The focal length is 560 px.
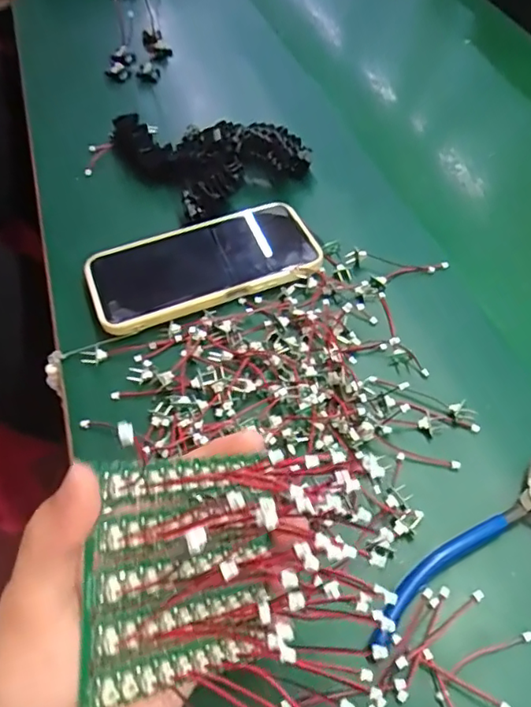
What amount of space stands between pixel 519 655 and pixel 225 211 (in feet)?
1.176

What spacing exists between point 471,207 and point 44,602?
35.53 inches

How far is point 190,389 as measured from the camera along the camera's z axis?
0.363 m

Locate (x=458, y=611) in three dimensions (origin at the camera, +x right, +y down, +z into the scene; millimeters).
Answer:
(98, 131, 285)

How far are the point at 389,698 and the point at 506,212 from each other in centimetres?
82.5

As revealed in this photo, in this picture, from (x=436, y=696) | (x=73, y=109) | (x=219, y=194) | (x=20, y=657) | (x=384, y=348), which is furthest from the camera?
(x=73, y=109)

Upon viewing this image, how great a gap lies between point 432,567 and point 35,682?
192mm

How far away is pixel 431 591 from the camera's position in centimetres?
28.9

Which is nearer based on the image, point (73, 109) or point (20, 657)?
point (20, 657)

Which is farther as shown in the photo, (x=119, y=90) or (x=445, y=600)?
(x=119, y=90)

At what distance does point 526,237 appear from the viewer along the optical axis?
92.8 cm

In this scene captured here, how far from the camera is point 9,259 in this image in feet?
2.355

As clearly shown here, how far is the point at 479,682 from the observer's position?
26.4 cm

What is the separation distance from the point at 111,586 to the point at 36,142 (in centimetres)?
84.0

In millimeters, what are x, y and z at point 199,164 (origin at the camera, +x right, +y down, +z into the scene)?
(-58, -166, 492)

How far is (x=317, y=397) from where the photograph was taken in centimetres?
35.0

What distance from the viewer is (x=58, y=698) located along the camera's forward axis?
0.191 m

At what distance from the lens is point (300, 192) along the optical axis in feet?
1.688

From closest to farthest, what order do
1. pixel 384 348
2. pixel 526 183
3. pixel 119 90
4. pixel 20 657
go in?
pixel 20 657 < pixel 384 348 < pixel 119 90 < pixel 526 183

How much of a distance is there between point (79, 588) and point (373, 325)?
269 millimetres

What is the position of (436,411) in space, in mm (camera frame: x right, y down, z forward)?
(107, 36, 352)

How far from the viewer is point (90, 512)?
0.188 meters

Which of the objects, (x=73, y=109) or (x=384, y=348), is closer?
(x=384, y=348)
